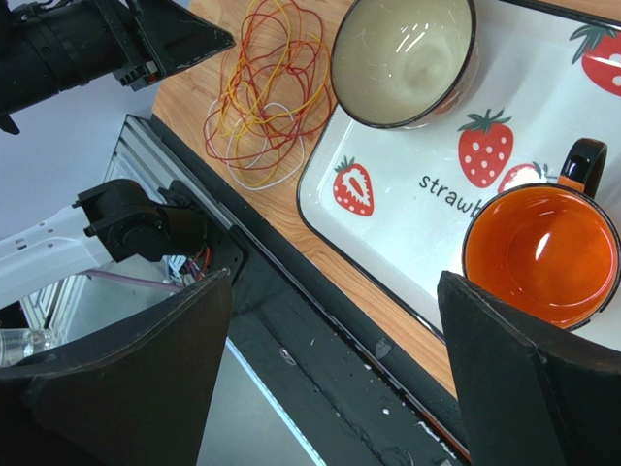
> Would the beige bowl at column 405, row 50 sit on the left once the photo is rotated through 180 degrees?
yes
> Which side of the mug would you tap to send it toward the middle of the picture, left or right?
right
